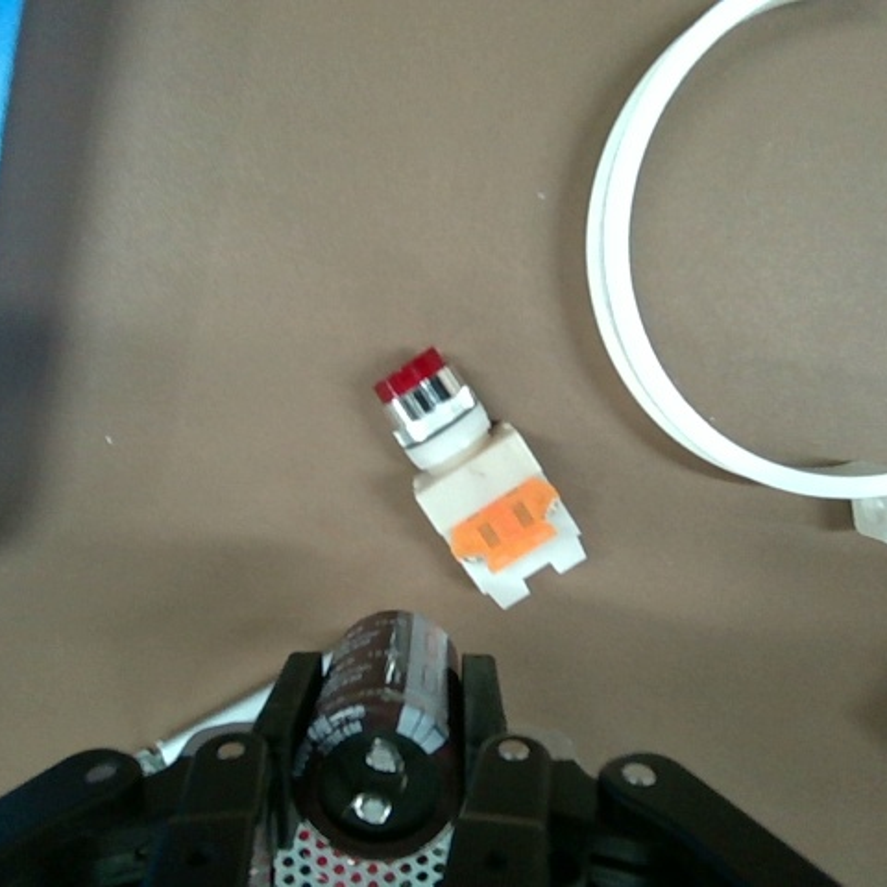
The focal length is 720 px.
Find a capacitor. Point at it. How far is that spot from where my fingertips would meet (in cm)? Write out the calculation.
Where the fingertips would meet: pixel (389, 722), depth ≈ 16.4 cm
Capacitor: pixel (377, 775), depth ≈ 12.2 cm
Forward = object depth - fingertip depth = 12.2 - 16.4 = -4.2 cm
Right of the fingertips ≈ 0.1 cm
Down from the fingertips ≈ -0.7 cm
Distance = √(forward² + right² + down²) = √((-4.2)² + 0.1² + (-0.7)²) = 4.3 cm
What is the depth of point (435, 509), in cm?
21.3
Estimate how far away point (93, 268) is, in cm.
22.4
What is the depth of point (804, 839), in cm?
27.2
